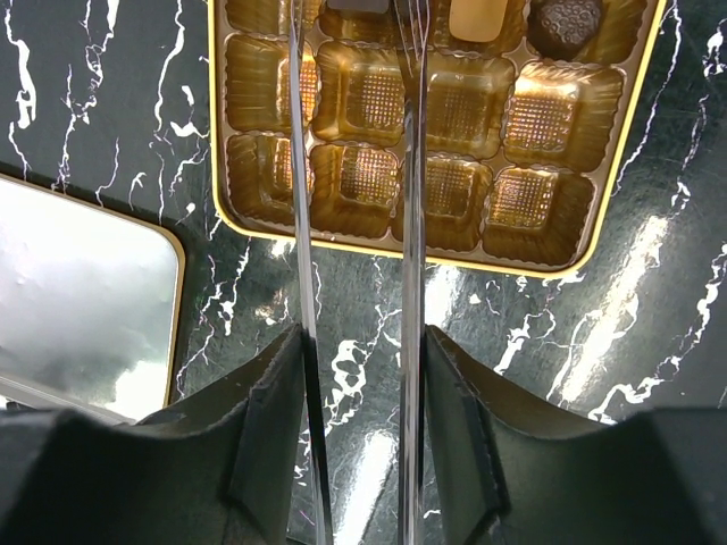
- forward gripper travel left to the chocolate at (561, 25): 0.127 metres.
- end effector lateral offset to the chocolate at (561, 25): 0.087 metres right.
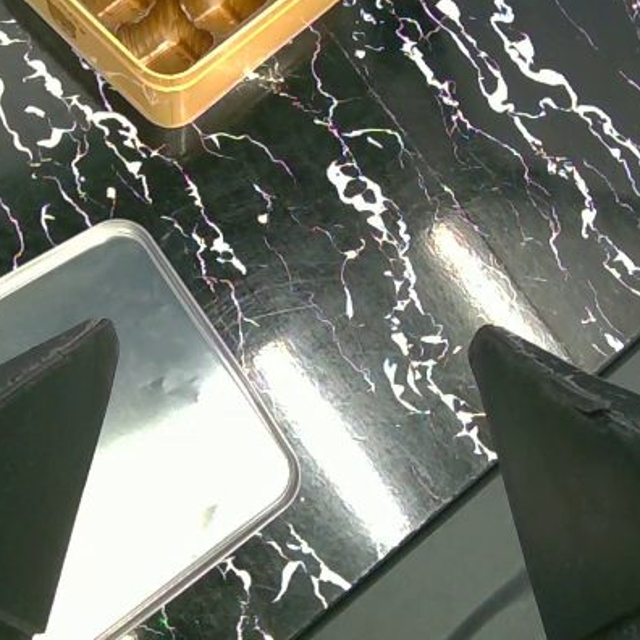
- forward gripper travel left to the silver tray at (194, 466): 0.051 metres.
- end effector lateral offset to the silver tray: 0.057 metres left.
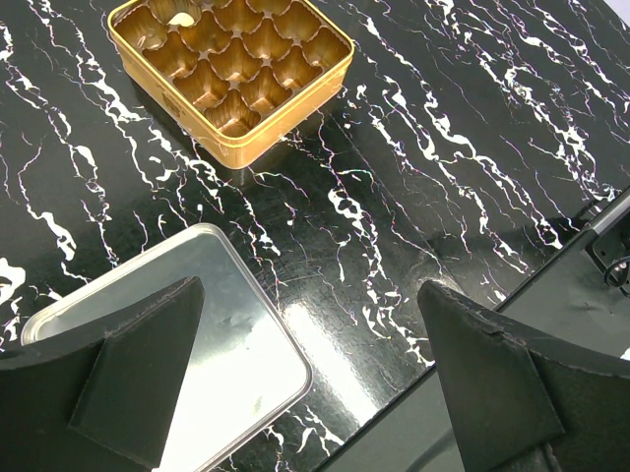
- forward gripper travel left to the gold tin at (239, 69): 0.313 metres.
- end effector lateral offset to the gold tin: 0.081 metres left.
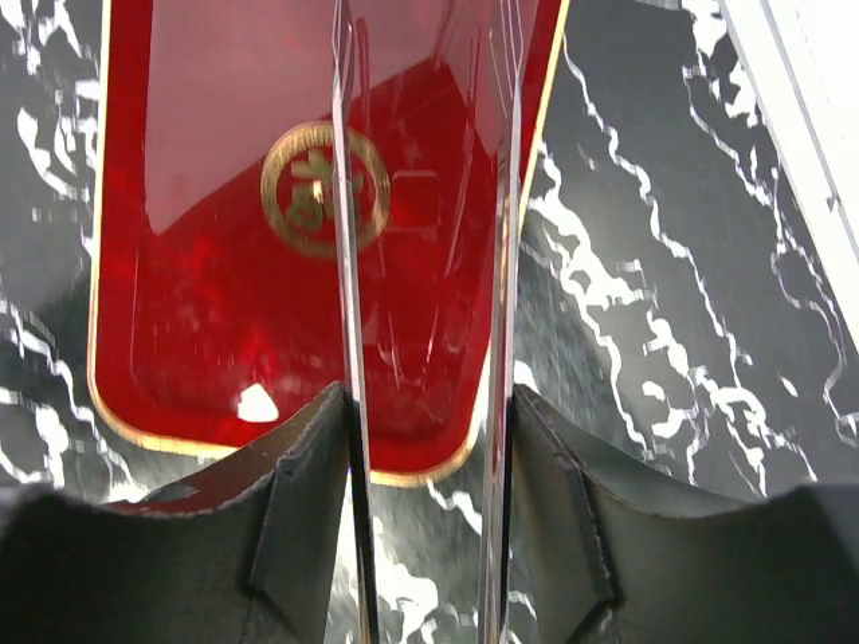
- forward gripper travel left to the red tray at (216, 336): 0.069 metres.
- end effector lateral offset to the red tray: 0.097 metres left.
